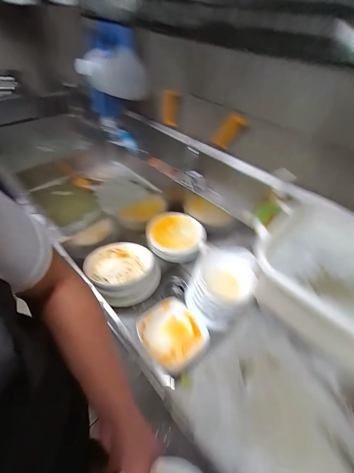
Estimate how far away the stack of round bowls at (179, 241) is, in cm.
95.9
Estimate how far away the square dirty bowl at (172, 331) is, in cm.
56.4
